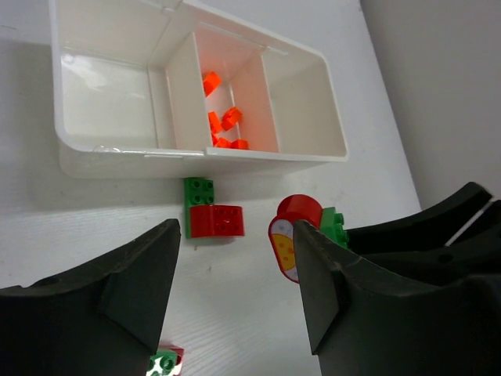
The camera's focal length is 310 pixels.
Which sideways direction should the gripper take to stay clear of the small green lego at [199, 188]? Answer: Right.
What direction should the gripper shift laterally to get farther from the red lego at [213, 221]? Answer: Right.
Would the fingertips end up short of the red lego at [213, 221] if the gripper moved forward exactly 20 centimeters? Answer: No.
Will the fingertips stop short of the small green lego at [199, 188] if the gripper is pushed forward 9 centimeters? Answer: Yes.
